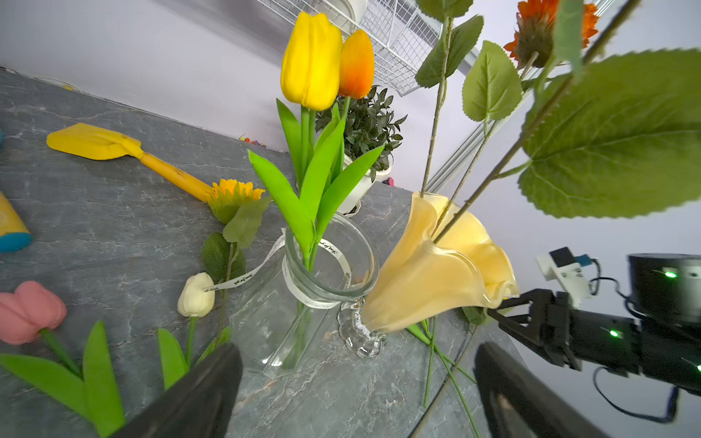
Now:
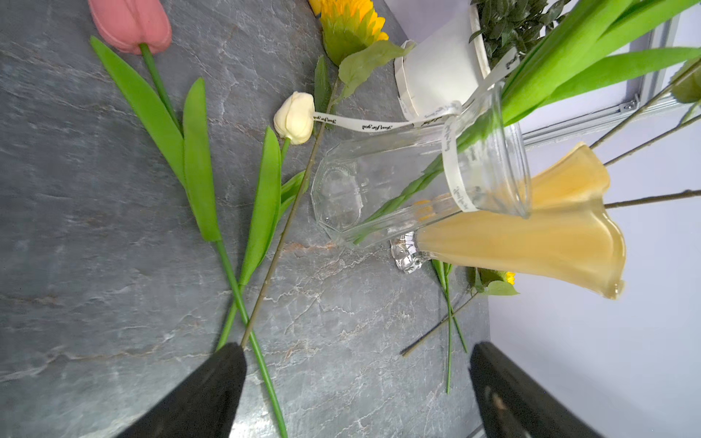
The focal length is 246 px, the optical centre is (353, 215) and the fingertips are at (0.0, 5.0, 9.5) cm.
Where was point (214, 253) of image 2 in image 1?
out of view
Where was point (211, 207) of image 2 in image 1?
[120, 425]
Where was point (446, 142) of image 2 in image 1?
[285, 269]
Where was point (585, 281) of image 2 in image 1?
[469, 302]
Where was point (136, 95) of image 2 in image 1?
[35, 375]
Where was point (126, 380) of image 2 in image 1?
out of view
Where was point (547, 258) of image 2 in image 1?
[440, 295]
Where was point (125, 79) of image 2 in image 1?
[23, 368]
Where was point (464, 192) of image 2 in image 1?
[323, 292]
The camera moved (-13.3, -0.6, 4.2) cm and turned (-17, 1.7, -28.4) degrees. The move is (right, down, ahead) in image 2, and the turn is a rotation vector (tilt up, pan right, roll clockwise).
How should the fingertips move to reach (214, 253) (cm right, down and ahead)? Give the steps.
In image 1: out of view, so can't triangulate
Depth by eye: about 18.5 cm
Right of the camera: about -10.4 cm
Down from the camera: about 2.7 cm
Offset = (right, down, depth) - fingertips = (-10.4, 2.7, 18.5) - (0.0, 5.0, 9.5) = (-10.4, -2.3, 9.0) cm
Between the fingers? no
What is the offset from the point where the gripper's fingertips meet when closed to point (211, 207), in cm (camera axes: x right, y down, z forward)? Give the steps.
In image 1: (120, 425)
Lens distortion: small
Corrected for the turn = (120, 425) rotated by (17, -1.7, 28.4) degrees = (85, 212)
Shift in x = 85 - 211 = -126 px
Pixels from centre = 85 - 353 = -268 px
Depth = (focal length * move right - pixels from centre * move ahead) / shift = (246 * (-13.3) - (-268) * 4.2) / (-126) = (-3271.8 - (-1125.6)) / (-126) = -2146.2 / (-126) = 17.0 cm
Right of the camera = (x - centre x) * depth / focal length = (211 - 353) * 17.0 / 246 = -9.8 cm
Down from the camera = (y - centre y) * depth / focal length = (207 - 215) * 17.0 / 246 = -0.6 cm
Offset = (right, down, depth) - fingertips = (-9.8, -0.6, 17.0) - (0.0, 5.0, 9.5) = (-9.8, -5.6, 7.5) cm
Between the fingers? no
